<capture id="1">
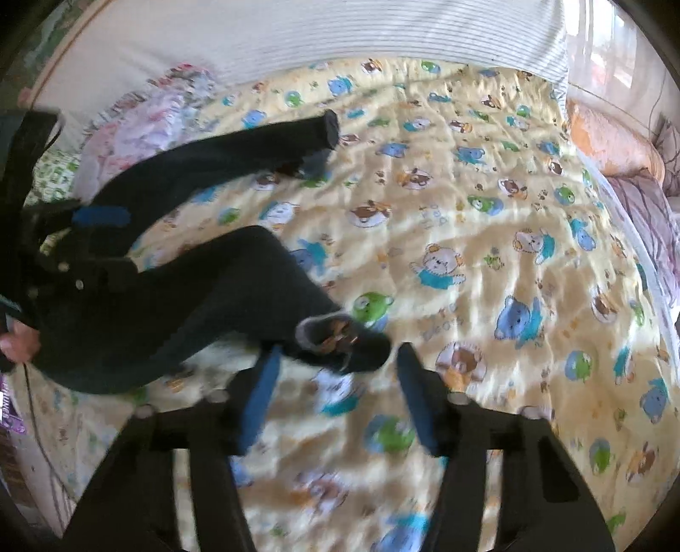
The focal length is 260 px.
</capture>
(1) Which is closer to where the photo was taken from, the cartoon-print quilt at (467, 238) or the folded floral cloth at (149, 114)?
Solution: the cartoon-print quilt
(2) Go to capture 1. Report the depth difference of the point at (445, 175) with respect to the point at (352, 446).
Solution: 7.5cm
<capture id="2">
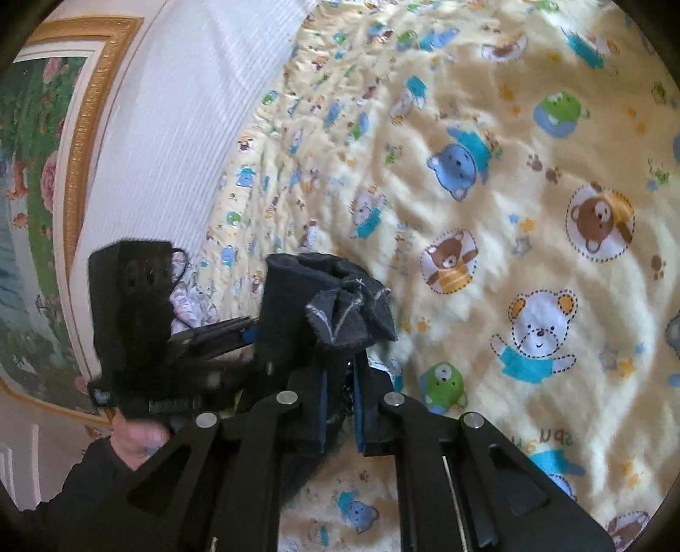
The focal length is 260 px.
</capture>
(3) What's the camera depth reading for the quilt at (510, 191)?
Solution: 8.7cm
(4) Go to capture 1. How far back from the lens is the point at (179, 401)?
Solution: 14.5cm
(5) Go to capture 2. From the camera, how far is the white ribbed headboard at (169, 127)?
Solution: 34.2cm
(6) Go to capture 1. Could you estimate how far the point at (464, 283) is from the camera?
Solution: 14.8cm
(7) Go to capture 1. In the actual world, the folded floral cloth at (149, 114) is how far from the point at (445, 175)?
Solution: 46.2cm
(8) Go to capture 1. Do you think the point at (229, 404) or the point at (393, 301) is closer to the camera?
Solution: the point at (229, 404)
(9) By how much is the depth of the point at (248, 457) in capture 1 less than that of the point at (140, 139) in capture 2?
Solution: 21.4cm
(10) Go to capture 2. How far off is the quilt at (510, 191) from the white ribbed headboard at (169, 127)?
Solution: 51.5cm
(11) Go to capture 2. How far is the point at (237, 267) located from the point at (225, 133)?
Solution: 24.6cm
